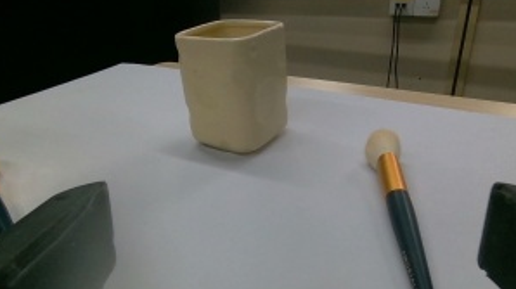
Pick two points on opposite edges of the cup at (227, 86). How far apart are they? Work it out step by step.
Actual size ≈ 9.6 cm
Edges: (184, 88), (286, 84)
Size in pixels = √((286 - 184)² + (88 - 84)²) = 102 px
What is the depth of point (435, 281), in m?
0.21
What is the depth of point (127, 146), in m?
0.40
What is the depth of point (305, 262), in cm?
23.5
